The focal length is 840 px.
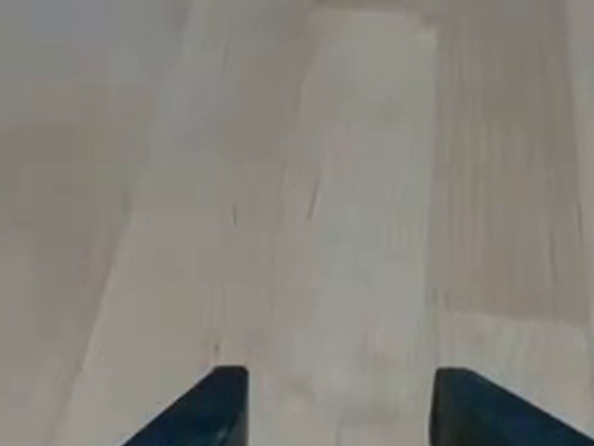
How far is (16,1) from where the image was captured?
1.050 ft

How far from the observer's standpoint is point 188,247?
25.1cm

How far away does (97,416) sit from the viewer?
0.22m

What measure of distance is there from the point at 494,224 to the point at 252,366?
3.42 inches

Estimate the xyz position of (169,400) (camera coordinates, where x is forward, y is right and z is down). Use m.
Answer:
(0.220, -0.034, 0.047)

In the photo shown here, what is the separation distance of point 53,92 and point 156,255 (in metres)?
0.08

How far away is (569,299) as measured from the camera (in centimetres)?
24.2

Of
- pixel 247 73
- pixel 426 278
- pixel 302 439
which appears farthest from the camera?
pixel 247 73

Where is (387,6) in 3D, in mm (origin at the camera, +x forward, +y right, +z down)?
(320, 33, -80)

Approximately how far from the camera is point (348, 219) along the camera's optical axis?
258mm

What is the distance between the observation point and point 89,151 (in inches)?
10.74

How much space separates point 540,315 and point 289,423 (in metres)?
0.08

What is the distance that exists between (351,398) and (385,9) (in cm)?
16.0

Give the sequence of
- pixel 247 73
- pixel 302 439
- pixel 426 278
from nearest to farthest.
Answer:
pixel 302 439, pixel 426 278, pixel 247 73

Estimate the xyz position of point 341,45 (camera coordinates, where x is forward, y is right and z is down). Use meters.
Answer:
(0.307, 0.015, -0.063)

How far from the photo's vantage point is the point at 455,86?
0.29m

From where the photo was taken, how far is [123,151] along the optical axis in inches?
10.75

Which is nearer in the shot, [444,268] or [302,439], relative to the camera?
[302,439]

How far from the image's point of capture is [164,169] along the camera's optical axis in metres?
0.27

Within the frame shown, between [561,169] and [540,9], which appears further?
[540,9]

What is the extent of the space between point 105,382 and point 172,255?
4.5 centimetres
